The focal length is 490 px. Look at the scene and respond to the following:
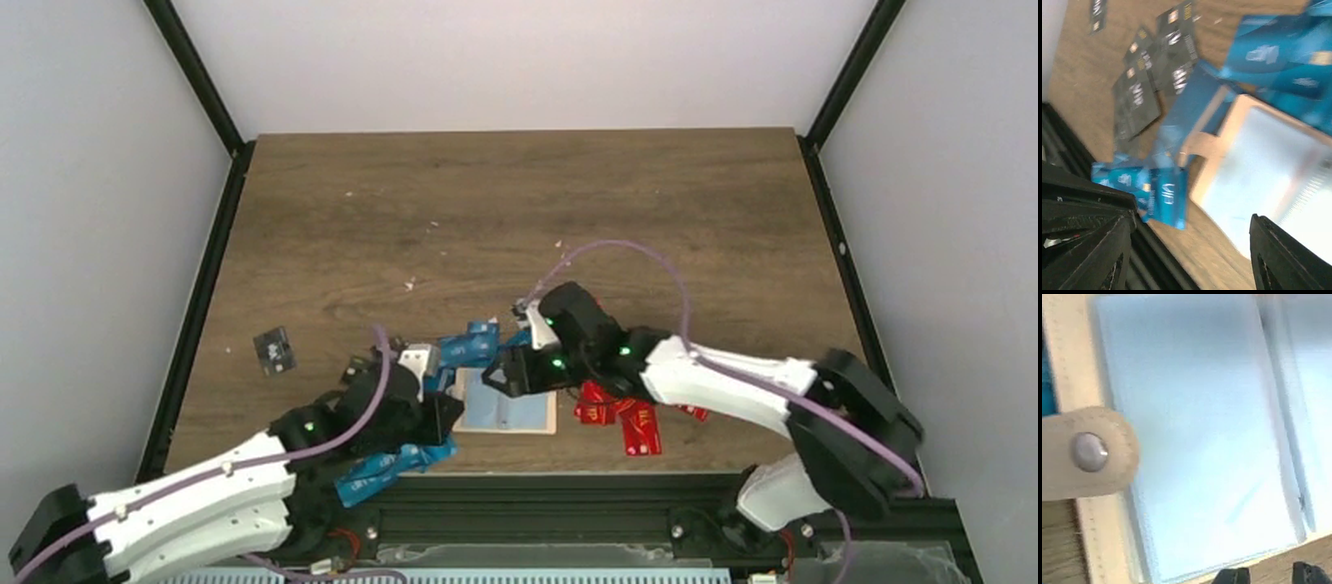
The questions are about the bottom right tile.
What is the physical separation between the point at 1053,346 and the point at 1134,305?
0.03m

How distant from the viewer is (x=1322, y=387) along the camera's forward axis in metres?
0.19

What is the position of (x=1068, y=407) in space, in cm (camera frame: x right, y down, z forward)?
(-3.5, -1.0, 15.8)

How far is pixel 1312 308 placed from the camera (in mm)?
194

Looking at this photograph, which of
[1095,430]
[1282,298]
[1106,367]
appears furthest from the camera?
[1282,298]

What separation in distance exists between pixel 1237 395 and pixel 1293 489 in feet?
0.14

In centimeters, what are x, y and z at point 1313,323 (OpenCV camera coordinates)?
(5.1, -4.7, 19.4)

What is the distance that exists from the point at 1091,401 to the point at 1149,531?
0.04 m

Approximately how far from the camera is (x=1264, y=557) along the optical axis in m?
0.18

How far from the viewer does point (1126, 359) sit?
16.3cm

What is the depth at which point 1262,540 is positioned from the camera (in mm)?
177

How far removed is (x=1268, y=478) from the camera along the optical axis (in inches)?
7.10

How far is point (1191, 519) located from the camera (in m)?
0.17

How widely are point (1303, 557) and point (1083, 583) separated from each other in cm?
8.3

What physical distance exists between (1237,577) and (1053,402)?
3.77 inches

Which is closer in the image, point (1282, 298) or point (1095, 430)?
point (1095, 430)

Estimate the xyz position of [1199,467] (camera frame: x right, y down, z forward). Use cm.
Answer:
(0.5, 1.0, 17.1)

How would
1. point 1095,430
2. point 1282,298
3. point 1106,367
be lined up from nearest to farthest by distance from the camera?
1. point 1095,430
2. point 1106,367
3. point 1282,298

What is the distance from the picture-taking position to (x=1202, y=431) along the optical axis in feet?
0.56

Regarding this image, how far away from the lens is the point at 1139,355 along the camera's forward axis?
0.17m

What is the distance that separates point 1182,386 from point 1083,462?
0.06 m
